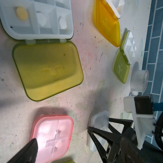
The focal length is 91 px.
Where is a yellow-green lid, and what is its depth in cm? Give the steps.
Location: (47, 70)
Edge pixels: (19, 75), (78, 54)
Size in the image = √((78 − 19)² + (75 − 54)²) = 63 px
Physical size ≈ 9.8 cm
Depth = focal length × physical size / size in the image = 91 × 9.8 / 63 = 14.2 cm
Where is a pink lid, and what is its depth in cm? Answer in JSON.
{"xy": [52, 137], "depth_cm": 14.7}
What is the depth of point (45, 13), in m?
0.116
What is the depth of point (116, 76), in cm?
30.4
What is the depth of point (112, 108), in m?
0.318
